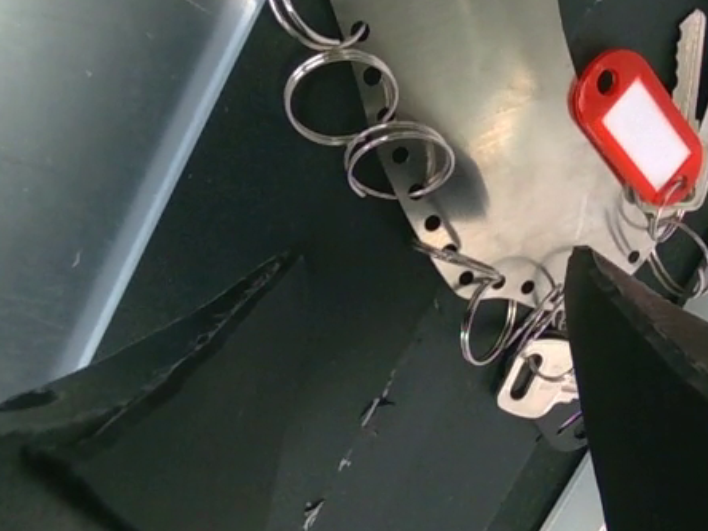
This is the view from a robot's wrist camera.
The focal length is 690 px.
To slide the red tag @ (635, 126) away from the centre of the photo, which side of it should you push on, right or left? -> Left.
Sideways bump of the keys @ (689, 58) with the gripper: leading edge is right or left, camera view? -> Right.
